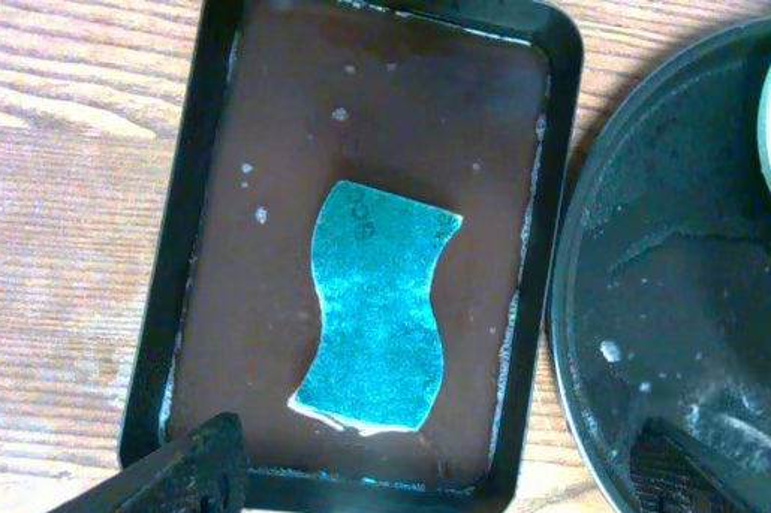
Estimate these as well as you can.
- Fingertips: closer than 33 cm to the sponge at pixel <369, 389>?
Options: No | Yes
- Yes
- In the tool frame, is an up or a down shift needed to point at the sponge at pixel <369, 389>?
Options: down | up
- down
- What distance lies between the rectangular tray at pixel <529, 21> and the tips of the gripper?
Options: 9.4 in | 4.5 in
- 9.4 in
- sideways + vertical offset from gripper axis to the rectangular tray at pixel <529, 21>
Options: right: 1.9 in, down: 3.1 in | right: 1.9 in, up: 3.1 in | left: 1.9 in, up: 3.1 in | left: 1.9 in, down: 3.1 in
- right: 1.9 in, up: 3.1 in
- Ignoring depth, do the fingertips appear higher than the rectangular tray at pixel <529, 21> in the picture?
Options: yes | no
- no
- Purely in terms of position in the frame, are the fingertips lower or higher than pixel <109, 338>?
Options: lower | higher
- lower
